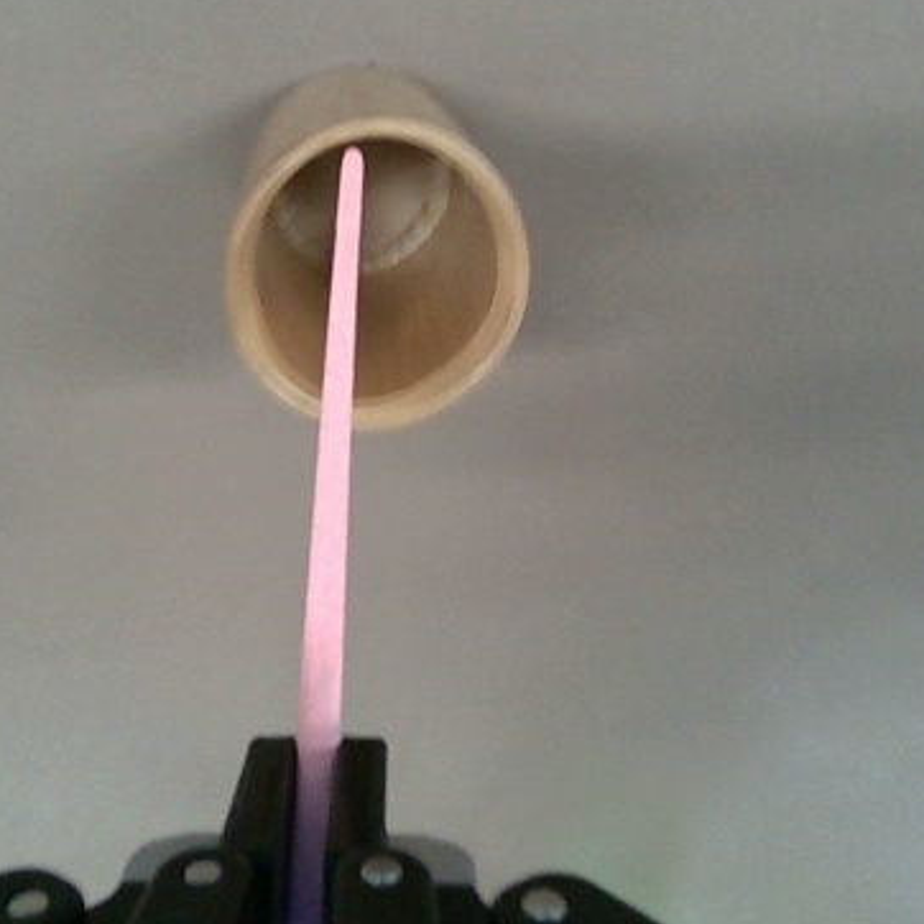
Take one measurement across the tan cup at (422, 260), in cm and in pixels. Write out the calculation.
Real size ~ 7.8 cm
Opposite edges: (237, 212), (526, 288)
Size in the image = sqrt((526 - 237)**2 + (288 - 212)**2) = 299 px
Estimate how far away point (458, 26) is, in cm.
34.7
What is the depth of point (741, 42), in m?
0.355
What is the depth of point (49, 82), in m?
0.347
